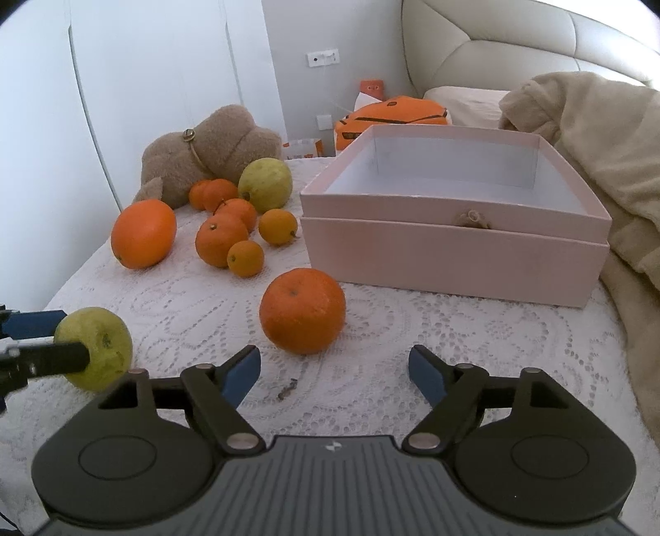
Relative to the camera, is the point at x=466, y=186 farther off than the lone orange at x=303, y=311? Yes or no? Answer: yes
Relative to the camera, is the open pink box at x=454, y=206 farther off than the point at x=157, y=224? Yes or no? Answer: no
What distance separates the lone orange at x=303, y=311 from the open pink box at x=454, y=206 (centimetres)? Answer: about 9.6 cm
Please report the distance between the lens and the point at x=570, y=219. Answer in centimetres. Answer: about 12.7 cm
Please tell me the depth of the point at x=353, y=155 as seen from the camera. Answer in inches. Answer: about 10.4 in
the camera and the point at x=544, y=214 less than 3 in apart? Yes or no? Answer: no
